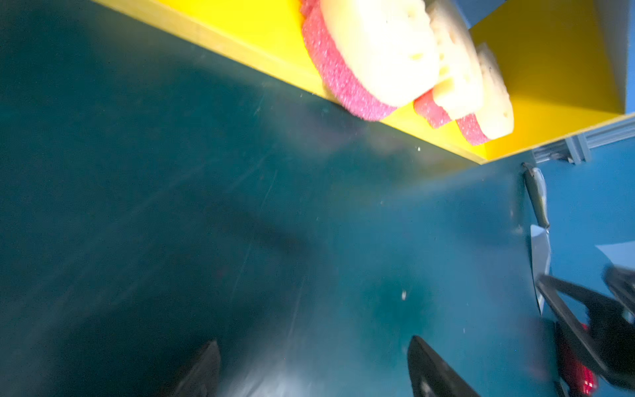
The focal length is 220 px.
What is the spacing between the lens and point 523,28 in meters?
0.280

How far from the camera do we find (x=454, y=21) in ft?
0.648

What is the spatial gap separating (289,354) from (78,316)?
88mm

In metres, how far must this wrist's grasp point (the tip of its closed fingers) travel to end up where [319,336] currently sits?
0.038

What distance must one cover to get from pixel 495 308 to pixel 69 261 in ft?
1.311

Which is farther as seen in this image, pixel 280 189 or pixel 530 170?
pixel 530 170

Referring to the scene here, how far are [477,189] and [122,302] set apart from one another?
39.0 cm

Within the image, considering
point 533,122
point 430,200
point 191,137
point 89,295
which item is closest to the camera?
point 89,295

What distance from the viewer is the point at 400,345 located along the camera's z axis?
0.559ft

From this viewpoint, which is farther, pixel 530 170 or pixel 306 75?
pixel 530 170

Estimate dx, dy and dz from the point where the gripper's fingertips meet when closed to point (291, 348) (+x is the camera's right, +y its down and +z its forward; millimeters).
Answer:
(-10, 13, 25)

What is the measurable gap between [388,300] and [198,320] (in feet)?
0.429

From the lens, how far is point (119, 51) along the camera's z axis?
0.093m

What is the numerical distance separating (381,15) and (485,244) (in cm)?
29.8

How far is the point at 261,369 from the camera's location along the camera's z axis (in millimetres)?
108

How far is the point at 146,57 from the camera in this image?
0.098 meters

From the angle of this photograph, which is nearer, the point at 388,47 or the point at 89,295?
the point at 89,295

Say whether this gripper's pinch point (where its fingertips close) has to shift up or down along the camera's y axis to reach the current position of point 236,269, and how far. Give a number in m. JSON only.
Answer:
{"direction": "up", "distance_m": 0.028}

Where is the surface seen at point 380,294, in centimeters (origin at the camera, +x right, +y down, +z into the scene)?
(5.1, 5.2, 16.6)

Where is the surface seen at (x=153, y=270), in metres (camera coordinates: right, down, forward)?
(-0.064, 0.019, 0.089)

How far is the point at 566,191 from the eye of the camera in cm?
58.3

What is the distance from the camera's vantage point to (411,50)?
141 millimetres

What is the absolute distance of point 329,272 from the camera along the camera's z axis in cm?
14.1

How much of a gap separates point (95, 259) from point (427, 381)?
0.123m

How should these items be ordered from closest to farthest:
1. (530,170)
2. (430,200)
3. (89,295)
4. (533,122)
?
(89,295) < (430,200) < (533,122) < (530,170)

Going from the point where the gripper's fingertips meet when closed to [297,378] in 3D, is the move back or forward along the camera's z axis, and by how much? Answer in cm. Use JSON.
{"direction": "forward", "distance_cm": 2.4}

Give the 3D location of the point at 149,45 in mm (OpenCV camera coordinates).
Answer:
(-73, -73, 100)
